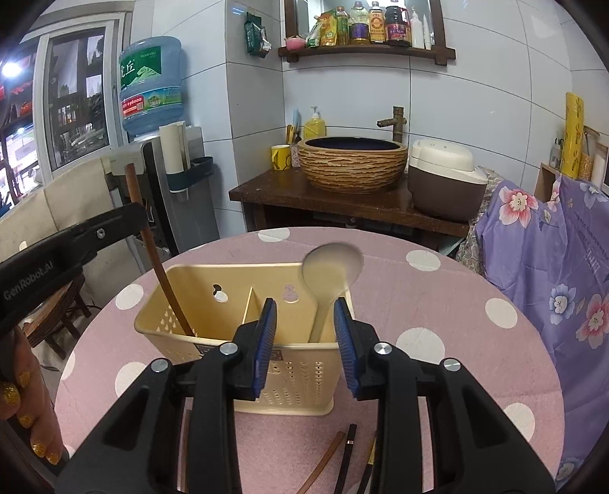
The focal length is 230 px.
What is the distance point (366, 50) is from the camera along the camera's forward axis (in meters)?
0.682

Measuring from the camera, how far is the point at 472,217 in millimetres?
520

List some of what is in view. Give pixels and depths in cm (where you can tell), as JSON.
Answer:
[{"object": "utensil holder", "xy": [304, 364], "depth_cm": 12.6}, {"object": "spoon", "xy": [331, 269]}, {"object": "tablecloth", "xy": [437, 304], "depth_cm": 31.5}]

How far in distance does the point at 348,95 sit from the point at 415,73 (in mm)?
320

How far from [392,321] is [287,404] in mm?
187

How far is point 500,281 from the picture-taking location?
0.457 metres

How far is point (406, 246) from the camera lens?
1.479 ft

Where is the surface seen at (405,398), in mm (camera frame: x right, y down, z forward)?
(30, 45, 54)

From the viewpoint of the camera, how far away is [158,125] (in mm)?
644

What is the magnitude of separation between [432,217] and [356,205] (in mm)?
218

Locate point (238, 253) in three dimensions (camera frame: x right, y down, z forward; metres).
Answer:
(-0.135, 0.016, 0.457)

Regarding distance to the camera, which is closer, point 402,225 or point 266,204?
point 402,225

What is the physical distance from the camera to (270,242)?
48.8cm

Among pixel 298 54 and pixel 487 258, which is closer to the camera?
pixel 487 258

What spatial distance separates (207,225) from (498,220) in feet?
3.498

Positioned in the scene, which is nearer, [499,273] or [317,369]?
[317,369]

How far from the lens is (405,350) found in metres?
0.257

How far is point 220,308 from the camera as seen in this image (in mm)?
191
